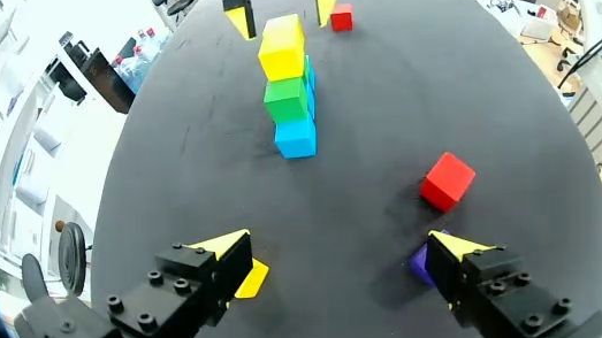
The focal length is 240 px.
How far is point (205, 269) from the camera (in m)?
0.06
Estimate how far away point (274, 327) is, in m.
0.15
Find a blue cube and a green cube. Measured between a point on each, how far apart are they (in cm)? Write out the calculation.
Blue cube: pixel (295, 140), depth ~ 20.2 cm
Green cube: pixel (284, 98), depth ~ 18.4 cm
Gap in the image plane ~ 3.3 cm
Depth gap = 20.2 - 18.4 = 1.8 cm
Distance = sqrt(gap in the image plane**2 + depth gap**2) = sqrt(3.3**2 + 1.8**2) = 3.8 cm
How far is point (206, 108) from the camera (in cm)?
28.0
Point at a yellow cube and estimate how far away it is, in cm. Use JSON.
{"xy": [282, 46], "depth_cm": 17.3}
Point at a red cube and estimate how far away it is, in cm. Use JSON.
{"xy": [448, 181], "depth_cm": 16.3}
